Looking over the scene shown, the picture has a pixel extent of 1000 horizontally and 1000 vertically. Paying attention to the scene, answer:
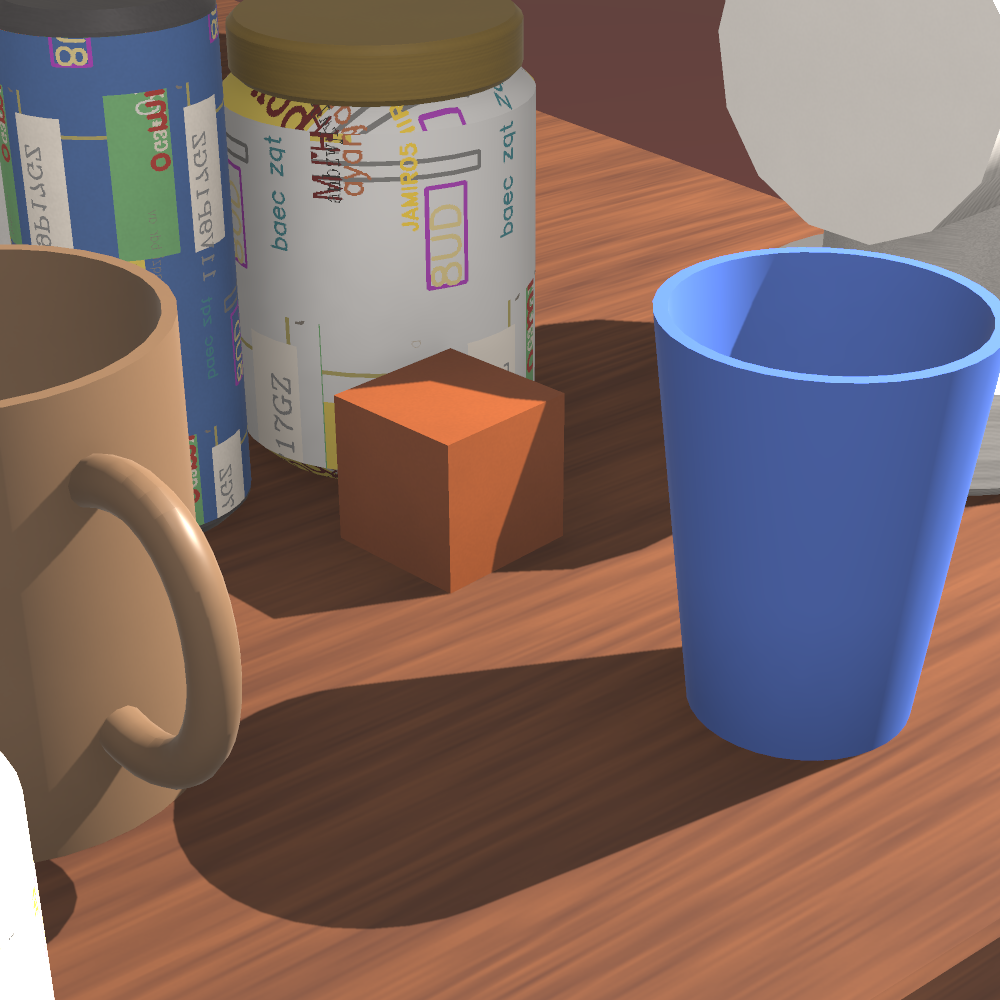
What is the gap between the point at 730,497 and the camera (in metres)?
0.371

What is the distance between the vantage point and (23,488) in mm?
335

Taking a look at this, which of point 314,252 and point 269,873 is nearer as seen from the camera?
point 269,873

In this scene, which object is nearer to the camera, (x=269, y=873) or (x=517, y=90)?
(x=269, y=873)

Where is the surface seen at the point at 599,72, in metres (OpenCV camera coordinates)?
(0.201, -0.862, 3.862)

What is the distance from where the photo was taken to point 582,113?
3.613 meters

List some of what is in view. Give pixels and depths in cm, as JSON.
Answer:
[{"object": "mug", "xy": [90, 568], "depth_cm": 35.0}, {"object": "jar", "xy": [375, 200], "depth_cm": 46.7}]

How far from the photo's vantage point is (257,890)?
0.363 metres

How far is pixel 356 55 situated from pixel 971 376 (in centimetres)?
17.7

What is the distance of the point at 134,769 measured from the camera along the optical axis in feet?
1.180

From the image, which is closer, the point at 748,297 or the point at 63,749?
the point at 63,749

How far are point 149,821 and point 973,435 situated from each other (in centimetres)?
17.9

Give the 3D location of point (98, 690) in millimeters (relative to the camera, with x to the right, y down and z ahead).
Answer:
(-76, 36, 361)

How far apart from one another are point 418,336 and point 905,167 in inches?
5.03

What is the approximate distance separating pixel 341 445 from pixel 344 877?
0.135 meters

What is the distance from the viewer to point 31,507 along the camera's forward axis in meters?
0.338

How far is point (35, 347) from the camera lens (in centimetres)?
40.4

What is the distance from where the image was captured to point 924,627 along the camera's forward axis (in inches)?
15.44
